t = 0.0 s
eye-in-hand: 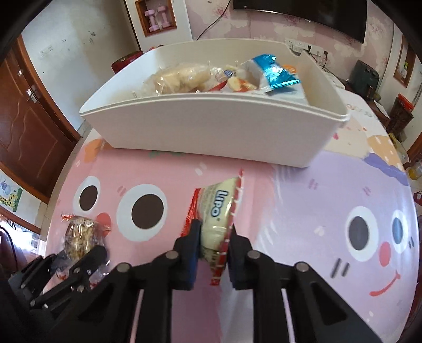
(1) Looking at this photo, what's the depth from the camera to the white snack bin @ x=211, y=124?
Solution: 13.4 cm.
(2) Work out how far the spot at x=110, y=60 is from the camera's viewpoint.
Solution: 150.9 cm.
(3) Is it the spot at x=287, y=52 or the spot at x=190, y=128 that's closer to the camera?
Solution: The spot at x=190, y=128.
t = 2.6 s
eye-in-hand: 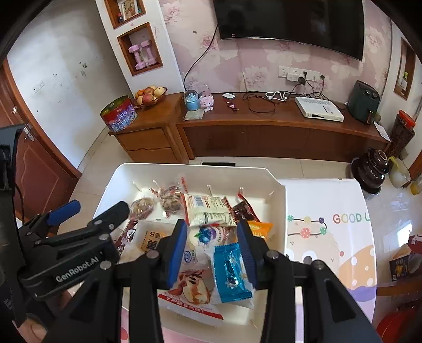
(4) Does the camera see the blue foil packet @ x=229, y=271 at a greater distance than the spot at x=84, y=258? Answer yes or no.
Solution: Yes.
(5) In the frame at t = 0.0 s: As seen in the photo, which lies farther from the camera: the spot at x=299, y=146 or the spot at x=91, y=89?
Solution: The spot at x=91, y=89.
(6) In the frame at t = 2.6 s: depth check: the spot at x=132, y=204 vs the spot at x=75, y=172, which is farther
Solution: The spot at x=75, y=172.
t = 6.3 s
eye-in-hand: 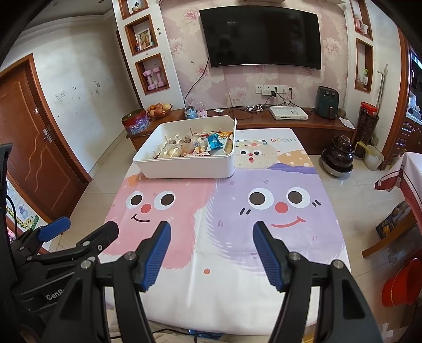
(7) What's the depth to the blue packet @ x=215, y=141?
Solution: 45.6 cm.
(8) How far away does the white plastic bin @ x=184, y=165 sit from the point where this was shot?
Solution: 43.7 cm.
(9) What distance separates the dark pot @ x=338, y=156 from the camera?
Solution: 103.7 cm.
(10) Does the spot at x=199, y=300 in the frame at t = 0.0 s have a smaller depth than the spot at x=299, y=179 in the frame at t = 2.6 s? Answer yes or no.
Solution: Yes.
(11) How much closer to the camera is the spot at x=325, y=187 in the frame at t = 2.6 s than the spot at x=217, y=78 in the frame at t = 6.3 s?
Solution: 105.3 cm.
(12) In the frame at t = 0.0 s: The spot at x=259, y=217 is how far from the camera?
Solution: 14.7 cm.
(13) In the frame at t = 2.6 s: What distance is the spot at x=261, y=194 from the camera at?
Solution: 27.3 cm.
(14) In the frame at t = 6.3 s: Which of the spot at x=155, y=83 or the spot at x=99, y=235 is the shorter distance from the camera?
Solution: The spot at x=99, y=235.
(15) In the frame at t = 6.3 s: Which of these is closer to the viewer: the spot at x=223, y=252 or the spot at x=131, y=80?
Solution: The spot at x=223, y=252.
